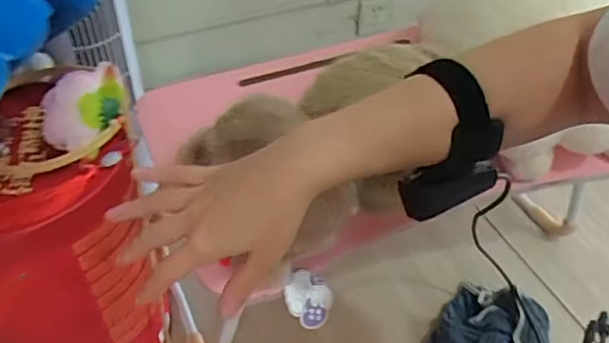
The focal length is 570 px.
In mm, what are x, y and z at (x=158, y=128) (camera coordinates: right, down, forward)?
(-241, -72, 933)

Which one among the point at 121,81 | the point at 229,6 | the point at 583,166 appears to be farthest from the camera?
the point at 229,6

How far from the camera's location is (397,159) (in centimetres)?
38.3

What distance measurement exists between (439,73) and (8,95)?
520 mm

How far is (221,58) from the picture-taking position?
4.830 feet

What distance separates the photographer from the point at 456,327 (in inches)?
31.65

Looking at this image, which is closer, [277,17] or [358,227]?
[358,227]

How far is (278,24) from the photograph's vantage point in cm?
136.1

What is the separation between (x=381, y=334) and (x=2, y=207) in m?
0.615

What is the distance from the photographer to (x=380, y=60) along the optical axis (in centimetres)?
62.8

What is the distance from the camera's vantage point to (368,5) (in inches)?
56.19

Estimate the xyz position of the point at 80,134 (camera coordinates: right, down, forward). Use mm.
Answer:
(-220, -37, 549)

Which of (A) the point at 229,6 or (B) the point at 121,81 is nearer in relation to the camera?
(B) the point at 121,81

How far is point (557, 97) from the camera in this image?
15.20 inches

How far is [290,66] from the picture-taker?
0.904 metres

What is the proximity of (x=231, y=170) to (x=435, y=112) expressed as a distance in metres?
0.144

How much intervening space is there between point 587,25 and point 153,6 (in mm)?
1141

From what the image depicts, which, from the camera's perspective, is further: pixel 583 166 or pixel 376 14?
pixel 376 14

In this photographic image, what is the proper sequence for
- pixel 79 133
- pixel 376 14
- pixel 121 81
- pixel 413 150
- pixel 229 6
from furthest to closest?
pixel 376 14 → pixel 229 6 → pixel 121 81 → pixel 79 133 → pixel 413 150

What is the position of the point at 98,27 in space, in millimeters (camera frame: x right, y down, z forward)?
(-274, -193, 752)

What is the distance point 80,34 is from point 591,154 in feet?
2.163

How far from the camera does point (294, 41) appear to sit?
1461mm

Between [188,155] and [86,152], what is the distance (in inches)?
4.57
